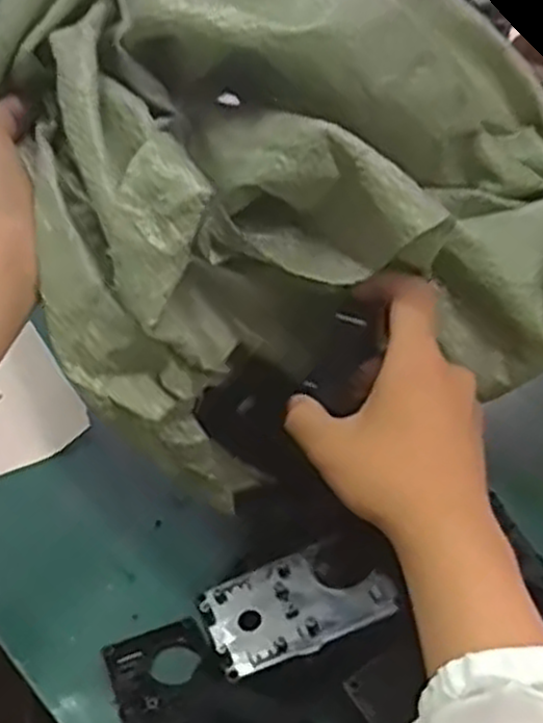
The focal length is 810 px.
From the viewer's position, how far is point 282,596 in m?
0.422

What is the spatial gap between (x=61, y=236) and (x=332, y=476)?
0.662 feet

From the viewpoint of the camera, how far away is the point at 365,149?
41.8 centimetres

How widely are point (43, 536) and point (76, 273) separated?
19.2 cm

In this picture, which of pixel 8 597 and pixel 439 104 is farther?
pixel 8 597

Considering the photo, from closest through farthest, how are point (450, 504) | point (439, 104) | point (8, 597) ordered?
point (450, 504)
point (439, 104)
point (8, 597)

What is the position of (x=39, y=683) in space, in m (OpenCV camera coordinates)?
(-0.138, 0.192, 0.453)

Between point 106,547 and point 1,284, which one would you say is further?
point 106,547

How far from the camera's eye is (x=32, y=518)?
0.548 m

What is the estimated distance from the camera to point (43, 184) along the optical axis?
1.568 feet

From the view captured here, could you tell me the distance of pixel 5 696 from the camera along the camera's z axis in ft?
3.969

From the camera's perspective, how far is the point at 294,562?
1.433 ft

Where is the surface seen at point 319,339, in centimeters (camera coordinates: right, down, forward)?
(2.8, -1.1, 51.0)

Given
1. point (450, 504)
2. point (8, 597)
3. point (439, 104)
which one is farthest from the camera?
point (8, 597)

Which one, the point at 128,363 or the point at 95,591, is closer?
the point at 128,363

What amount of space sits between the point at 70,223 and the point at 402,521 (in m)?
0.244

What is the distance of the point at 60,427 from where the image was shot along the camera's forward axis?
67.6 centimetres

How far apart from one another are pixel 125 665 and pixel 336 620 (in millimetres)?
138

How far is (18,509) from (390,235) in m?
0.315

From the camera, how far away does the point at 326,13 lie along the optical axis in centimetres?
41.5

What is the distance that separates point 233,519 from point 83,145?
0.258m

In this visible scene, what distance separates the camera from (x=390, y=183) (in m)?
0.416

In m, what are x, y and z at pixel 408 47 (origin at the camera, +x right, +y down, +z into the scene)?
(0.063, -0.147, 0.431)
